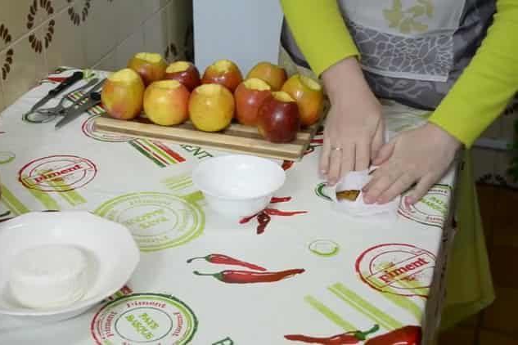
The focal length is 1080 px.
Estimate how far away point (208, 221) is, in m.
1.457
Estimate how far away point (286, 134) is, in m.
1.618
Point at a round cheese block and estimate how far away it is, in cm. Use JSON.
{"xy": [49, 276], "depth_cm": 126.5}
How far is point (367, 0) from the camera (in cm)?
176.6
